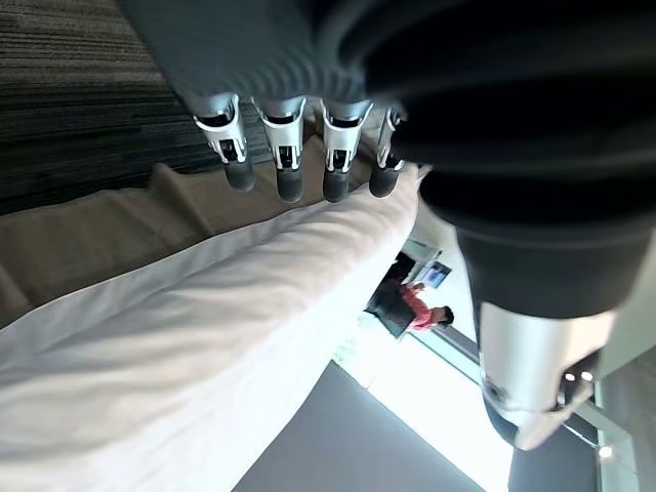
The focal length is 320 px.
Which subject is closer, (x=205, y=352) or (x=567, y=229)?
(x=567, y=229)

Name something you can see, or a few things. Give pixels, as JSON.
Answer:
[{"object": "desk", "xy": [391, 309]}, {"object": "duvet", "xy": [183, 338]}]

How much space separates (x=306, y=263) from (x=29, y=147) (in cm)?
53.9

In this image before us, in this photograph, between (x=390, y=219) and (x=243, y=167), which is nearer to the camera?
(x=243, y=167)

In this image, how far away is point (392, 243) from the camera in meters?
0.743

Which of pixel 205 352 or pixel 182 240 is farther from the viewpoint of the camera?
pixel 182 240

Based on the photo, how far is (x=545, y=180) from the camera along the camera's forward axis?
0.067 m

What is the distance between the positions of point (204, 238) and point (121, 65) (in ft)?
1.318

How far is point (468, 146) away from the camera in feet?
0.209

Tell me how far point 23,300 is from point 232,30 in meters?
0.385

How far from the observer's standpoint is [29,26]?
465 millimetres

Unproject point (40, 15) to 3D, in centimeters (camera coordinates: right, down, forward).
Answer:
(-44.2, -37.4, 46.7)

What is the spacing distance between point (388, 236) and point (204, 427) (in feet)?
1.657

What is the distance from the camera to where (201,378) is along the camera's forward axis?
1.207ft

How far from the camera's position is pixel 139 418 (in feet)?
1.031

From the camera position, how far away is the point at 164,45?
0.069 m

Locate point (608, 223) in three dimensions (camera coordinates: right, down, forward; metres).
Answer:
(0.054, -0.008, 0.063)

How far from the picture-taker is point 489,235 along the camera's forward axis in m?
0.080
